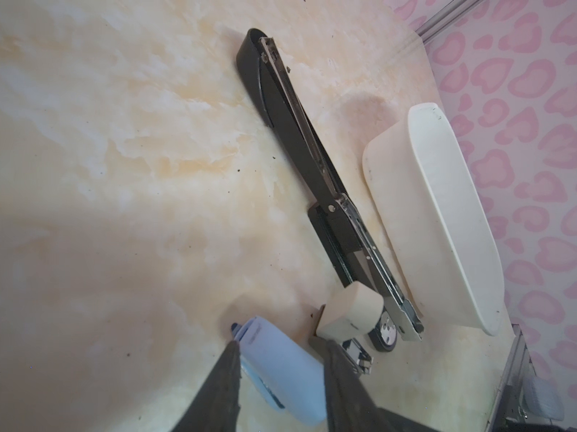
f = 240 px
point (428, 81)–the long black stapler at (303, 149) distance: 55.4 cm
sensor-to-long black stapler at (303, 149) distance: 19.6 cm
measured distance point (166, 96) to point (169, 68): 2.1 cm
point (262, 160) observed depth: 19.6 cm
estimated depth of point (524, 49): 54.7 cm
sensor-to-point (166, 96) distance: 15.5 cm
straight-line distance point (262, 160) to point (260, 220): 4.8 cm
depth at point (260, 220): 18.0 cm
